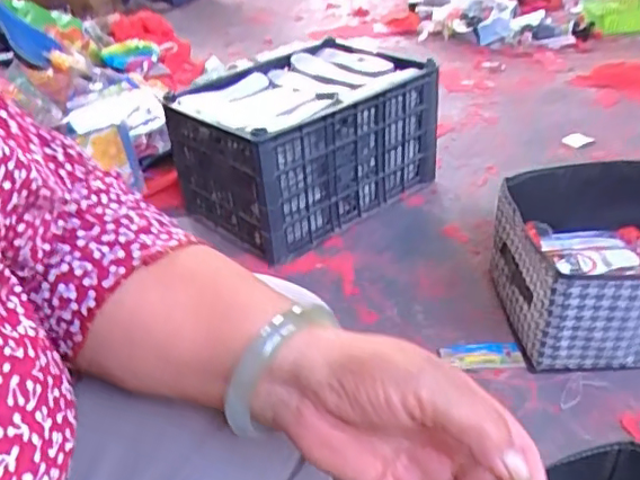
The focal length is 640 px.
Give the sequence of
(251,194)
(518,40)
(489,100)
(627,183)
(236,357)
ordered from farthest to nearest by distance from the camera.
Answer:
(518,40), (489,100), (251,194), (627,183), (236,357)

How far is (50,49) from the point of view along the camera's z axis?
2143 millimetres

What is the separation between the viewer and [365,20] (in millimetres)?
2595

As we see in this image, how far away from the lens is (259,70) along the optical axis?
57.48 inches

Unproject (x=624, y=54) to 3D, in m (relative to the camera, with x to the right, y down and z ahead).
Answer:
(0.908, -0.553, 1.922)

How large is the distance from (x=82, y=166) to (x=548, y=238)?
924 mm

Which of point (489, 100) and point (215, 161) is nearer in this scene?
point (215, 161)

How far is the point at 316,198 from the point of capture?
1.316 meters

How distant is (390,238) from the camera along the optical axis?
1361 mm

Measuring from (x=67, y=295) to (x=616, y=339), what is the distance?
79.4cm

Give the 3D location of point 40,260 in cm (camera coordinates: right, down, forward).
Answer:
(-15.1, 1.1, 33.8)

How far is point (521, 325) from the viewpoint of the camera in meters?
1.003

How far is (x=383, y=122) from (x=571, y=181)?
1.321 feet

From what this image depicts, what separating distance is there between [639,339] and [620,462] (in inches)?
12.54

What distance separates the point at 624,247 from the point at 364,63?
695mm

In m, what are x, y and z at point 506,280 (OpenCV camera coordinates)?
(0.312, 0.067, 1.074)

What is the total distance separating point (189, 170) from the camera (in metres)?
1.401

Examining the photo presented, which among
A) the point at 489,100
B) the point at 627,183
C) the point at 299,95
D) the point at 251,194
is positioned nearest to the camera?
the point at 627,183

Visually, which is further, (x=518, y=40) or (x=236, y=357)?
(x=518, y=40)

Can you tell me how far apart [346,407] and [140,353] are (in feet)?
0.375

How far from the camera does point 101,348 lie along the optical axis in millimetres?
338

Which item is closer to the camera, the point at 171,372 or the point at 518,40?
the point at 171,372

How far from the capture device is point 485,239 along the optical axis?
123.0 centimetres
